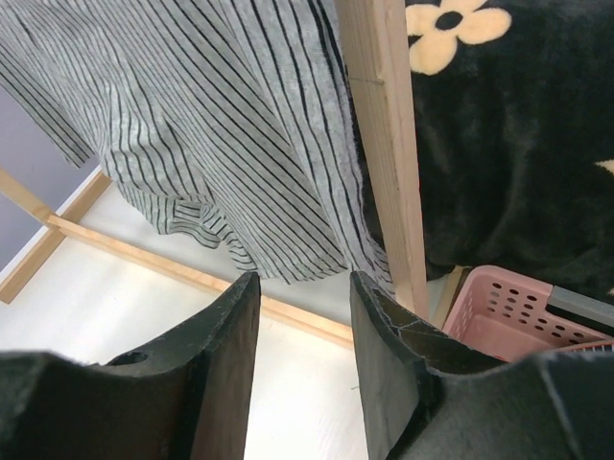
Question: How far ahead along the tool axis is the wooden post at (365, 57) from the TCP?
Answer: The wooden post at (365, 57) is 0.034 m ahead.

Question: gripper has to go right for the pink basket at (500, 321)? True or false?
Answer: True.

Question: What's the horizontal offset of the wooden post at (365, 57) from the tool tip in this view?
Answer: 0.018 m right or so.

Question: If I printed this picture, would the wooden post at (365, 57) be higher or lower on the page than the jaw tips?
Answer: The wooden post at (365, 57) is higher in the picture.

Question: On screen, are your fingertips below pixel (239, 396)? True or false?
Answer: False.

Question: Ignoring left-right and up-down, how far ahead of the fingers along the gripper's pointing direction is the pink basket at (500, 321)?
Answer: That'd be 0.110 m.

